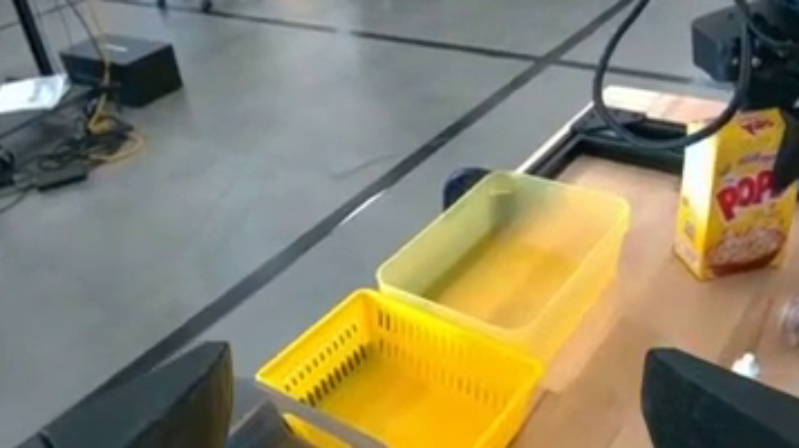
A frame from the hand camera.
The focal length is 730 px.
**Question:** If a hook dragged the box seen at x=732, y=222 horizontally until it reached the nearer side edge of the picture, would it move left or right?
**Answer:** right

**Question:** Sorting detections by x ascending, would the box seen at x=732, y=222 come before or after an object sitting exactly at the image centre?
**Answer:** after

